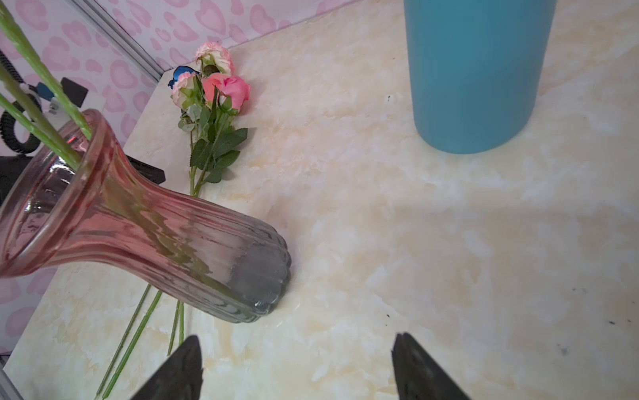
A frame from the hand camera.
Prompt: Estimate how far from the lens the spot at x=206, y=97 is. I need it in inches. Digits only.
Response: 17.6

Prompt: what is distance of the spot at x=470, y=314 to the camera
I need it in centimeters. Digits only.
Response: 22.0

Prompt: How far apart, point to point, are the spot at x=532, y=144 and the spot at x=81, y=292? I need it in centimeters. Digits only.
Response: 67.9

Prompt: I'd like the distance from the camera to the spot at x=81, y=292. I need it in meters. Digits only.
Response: 0.444

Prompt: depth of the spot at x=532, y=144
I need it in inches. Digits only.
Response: 10.0

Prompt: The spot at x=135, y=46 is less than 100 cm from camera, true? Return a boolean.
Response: True

